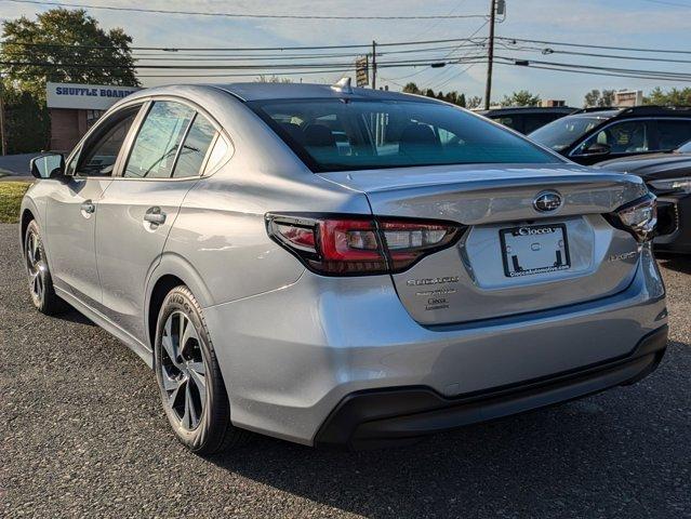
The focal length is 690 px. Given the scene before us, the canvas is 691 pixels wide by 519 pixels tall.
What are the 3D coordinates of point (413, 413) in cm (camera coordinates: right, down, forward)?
(23, 51, 229)

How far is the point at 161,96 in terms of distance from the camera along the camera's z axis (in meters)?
3.60

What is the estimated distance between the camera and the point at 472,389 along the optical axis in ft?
7.71

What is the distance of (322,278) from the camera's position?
7.39 feet

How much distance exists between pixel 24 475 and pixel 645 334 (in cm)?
258

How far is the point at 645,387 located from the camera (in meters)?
3.76

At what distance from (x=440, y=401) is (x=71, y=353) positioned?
286 centimetres

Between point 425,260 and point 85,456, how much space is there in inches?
69.4

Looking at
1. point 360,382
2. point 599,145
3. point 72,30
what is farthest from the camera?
point 72,30

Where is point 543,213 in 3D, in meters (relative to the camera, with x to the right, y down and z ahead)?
(0.71, -0.17, 2.49)

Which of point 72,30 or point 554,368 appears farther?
point 72,30

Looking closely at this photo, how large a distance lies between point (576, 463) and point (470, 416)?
2.71 feet

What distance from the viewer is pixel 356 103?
132 inches

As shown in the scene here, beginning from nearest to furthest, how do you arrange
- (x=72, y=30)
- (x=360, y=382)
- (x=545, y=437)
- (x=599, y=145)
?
(x=360, y=382) → (x=545, y=437) → (x=599, y=145) → (x=72, y=30)

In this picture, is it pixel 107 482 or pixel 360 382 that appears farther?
pixel 107 482

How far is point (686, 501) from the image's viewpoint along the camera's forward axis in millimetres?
2598

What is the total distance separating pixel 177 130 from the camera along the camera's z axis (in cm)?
337

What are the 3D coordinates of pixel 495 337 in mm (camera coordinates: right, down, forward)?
(513, 267, 2361)

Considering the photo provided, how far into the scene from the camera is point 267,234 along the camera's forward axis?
2.42m

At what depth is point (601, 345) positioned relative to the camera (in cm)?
263

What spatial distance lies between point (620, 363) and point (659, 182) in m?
4.11

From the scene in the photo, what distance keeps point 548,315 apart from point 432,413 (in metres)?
0.57

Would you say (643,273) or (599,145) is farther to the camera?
(599,145)
